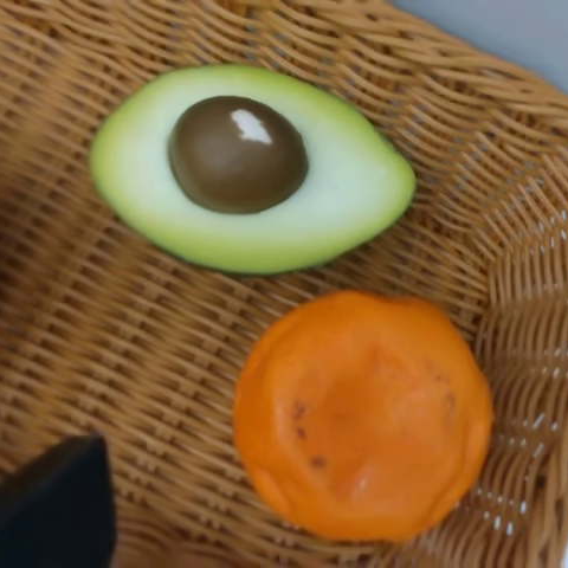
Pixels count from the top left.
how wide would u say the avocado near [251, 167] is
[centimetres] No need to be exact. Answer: ~8cm
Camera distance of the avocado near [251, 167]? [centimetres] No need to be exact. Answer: ~20cm
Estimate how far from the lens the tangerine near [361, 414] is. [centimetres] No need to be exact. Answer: ~19cm
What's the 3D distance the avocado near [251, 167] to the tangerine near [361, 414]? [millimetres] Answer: ~74mm
